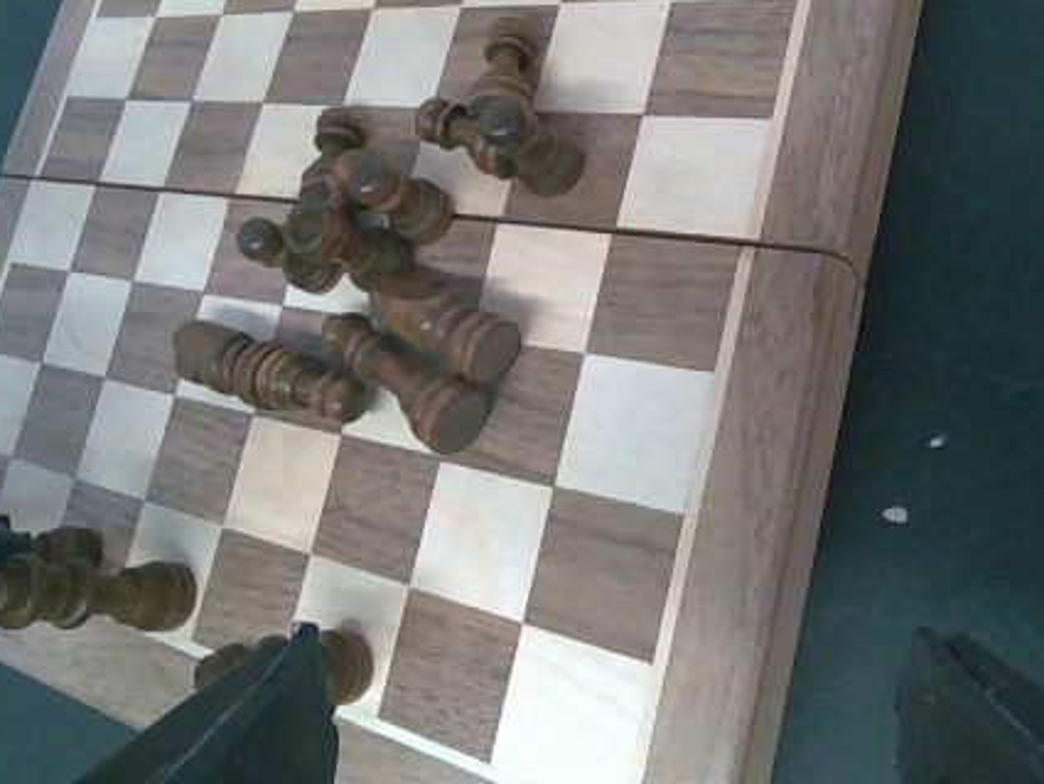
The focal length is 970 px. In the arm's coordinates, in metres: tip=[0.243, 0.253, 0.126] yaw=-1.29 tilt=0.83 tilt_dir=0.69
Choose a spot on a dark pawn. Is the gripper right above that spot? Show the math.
Dark pawn: at (445, 411)
Spot straight below the gripper: (841, 662)
Error right in the image ≈ -0.073 m
Error up in the image ≈ 0.052 m
Image right, in the arm's axes = (cos(yaw), sin(yaw)) = (cos(-1.29), sin(-1.29)) = (0.277, -0.961)
Image up, in the arm's axes = (-sin(yaw), cos(yaw)) = (0.961, 0.277)
Move = error right * image right + error up * image up = -0.073 * (0.277, -0.961) + 0.052 * (0.961, 0.277) = (0.030, 0.085) m
Goal = tip + move = (0.243, 0.253) + (0.030, 0.085) = (0.273, 0.338) m
Distance to move = sqrt(0.030^2 + 0.085^2) = 0.090 m
Lined up (within 0.02 m)? 0.090 >= 0.02, so no
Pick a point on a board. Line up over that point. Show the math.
Board: at (573, 595)
Spot straight below the gripper: (841, 662)
Error right in the image ≈ -0.050 m
Error up in the image ≈ 0.013 m
Image right, in the arm's axes = (cos(yaw), sin(yaw)) = (cos(-1.29), sin(-1.29)) = (0.277, -0.961)
Image up, in the arm's axes = (-sin(yaw), cos(yaw)) = (0.961, 0.277)
Move = error right * image right + error up * image up = -0.050 * (0.277, -0.961) + 0.013 * (0.961, 0.277) = (-0.001, 0.052) m
Goal = tip + move = (0.243, 0.253) + (-0.001, 0.052) = (0.242, 0.305) m
Distance to move = sqrt((-0.001)^2 + 0.052^2) = 0.052 m
Lined up to begin with (within 0.02 m)? 0.052 >= 0.02, so no
